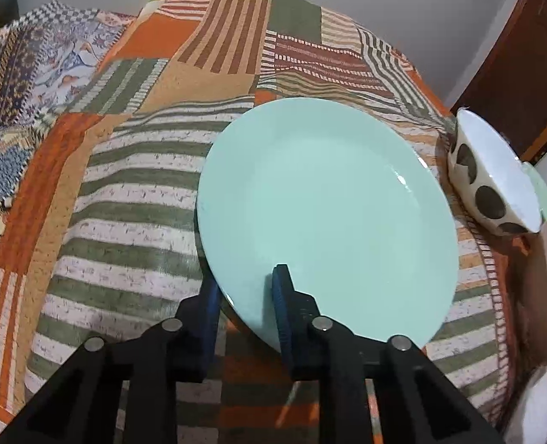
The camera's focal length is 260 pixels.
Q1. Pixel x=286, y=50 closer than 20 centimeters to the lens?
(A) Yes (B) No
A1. B

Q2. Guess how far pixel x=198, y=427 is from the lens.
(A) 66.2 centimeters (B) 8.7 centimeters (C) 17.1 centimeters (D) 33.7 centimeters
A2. B

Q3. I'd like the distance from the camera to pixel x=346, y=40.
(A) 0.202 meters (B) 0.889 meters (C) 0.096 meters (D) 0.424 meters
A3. D

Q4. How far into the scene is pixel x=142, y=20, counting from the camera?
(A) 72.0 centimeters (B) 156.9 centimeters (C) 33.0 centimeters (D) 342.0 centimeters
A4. C

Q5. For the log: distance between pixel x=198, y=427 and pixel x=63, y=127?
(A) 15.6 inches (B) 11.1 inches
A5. B

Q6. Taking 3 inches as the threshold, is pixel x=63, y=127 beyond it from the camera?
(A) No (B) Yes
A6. B

